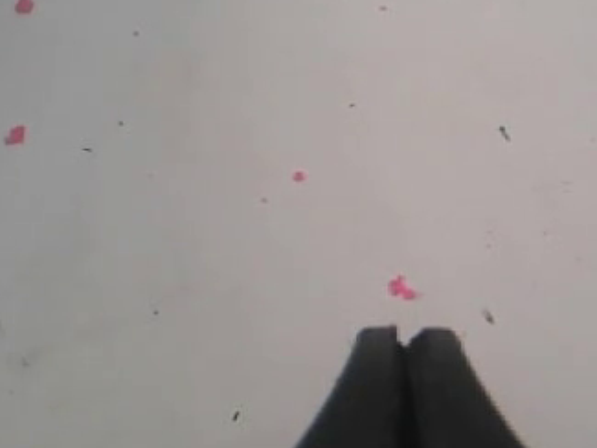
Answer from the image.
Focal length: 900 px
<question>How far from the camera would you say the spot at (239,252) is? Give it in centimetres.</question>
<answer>Around 27.1 centimetres.</answer>
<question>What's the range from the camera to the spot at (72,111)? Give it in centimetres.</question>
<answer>Maybe 31.4 centimetres.</answer>
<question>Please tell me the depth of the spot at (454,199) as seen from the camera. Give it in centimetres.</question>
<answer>27.8 centimetres.</answer>
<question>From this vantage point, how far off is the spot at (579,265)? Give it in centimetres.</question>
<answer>Close to 25.9 centimetres.</answer>
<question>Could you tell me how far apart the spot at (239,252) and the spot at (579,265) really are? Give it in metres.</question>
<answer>Just about 0.100 metres.</answer>
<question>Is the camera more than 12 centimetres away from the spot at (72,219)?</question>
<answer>Yes</answer>
